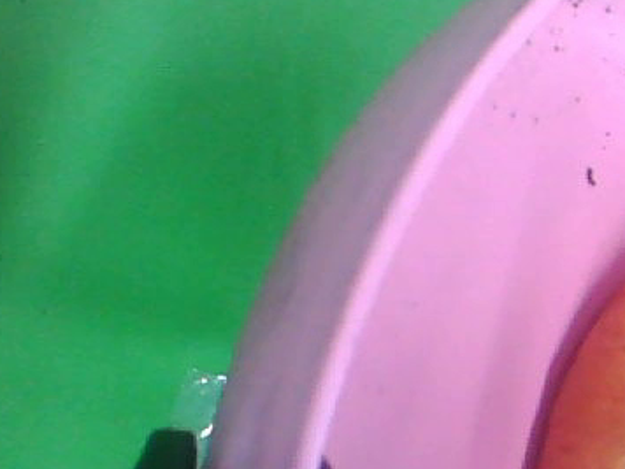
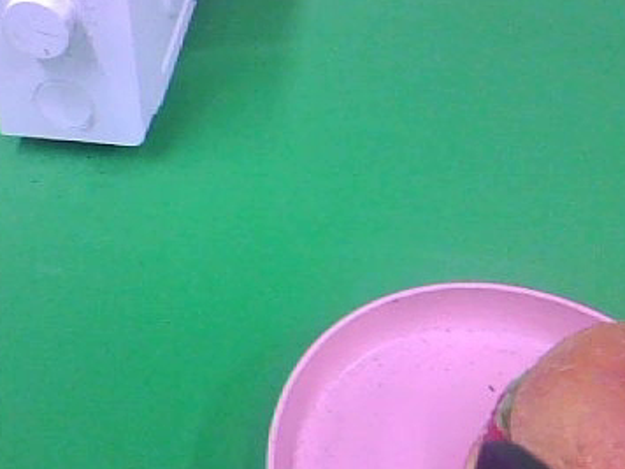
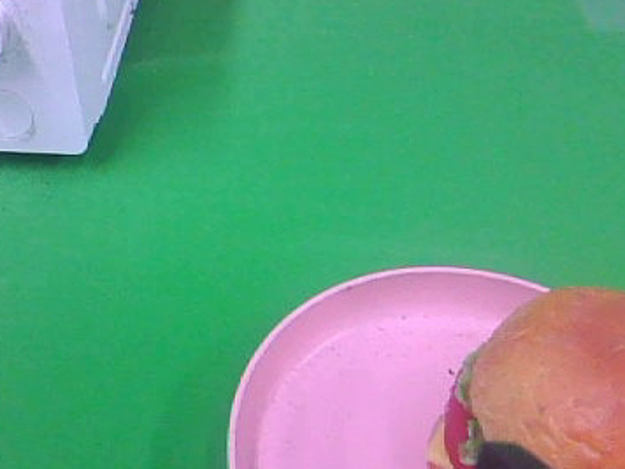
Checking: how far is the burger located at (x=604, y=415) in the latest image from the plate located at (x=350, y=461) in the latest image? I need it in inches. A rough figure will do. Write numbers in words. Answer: Five inches.
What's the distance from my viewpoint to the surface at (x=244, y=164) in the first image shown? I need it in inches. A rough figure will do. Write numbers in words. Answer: Twelve inches.
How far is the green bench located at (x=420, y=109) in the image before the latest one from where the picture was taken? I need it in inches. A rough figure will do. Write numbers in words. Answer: Twenty-three inches.
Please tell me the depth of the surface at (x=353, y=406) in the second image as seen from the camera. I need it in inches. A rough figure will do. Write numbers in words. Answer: Seventeen inches.
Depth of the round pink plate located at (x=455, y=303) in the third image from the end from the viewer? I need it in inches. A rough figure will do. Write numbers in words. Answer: Six inches.
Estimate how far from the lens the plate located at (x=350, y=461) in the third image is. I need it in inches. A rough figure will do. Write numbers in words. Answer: Sixteen inches.
